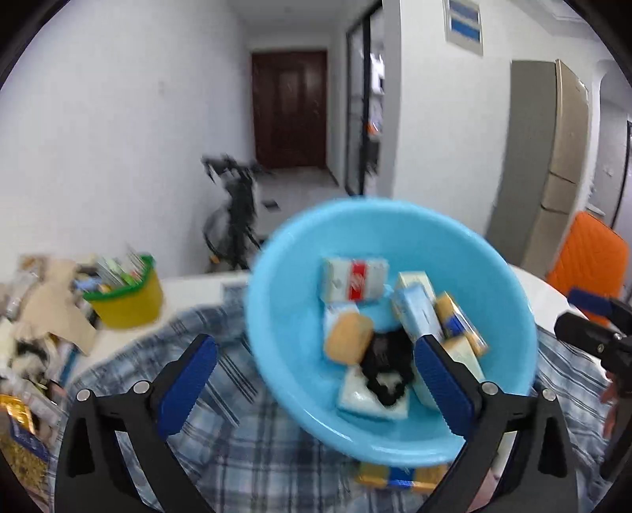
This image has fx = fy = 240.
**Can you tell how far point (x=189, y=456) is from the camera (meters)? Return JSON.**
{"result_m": 0.164}

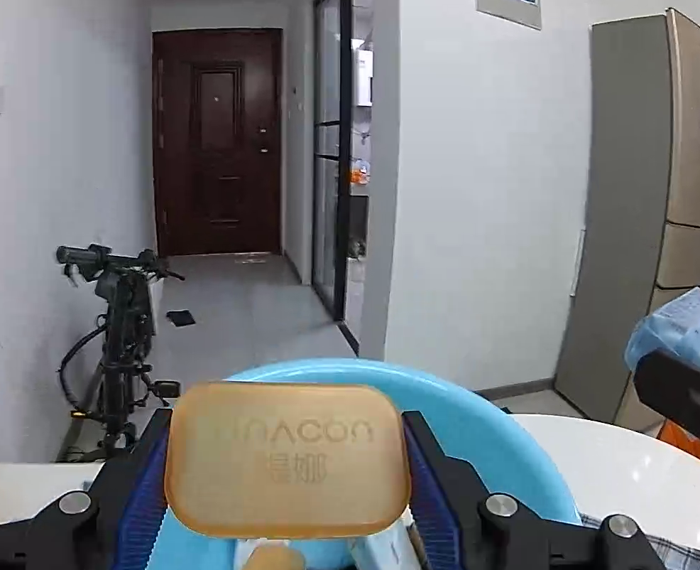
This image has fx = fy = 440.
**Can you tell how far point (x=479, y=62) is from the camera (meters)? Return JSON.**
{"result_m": 1.430}

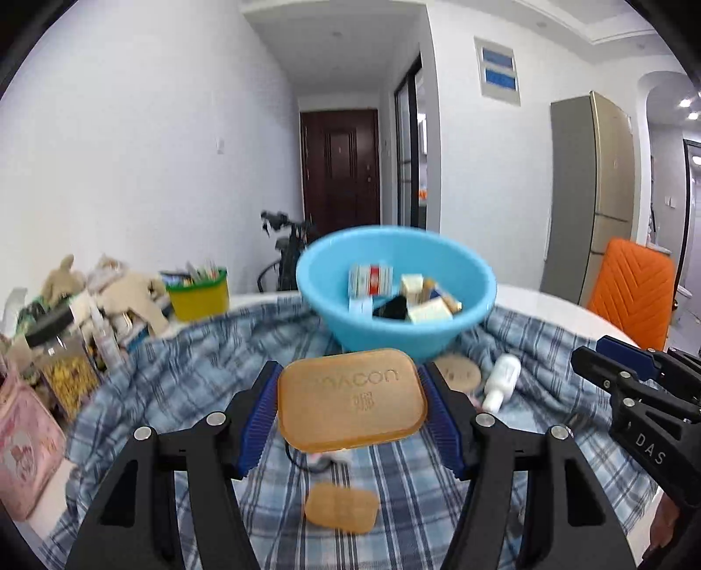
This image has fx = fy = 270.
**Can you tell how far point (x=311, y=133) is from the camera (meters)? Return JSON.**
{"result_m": 3.606}

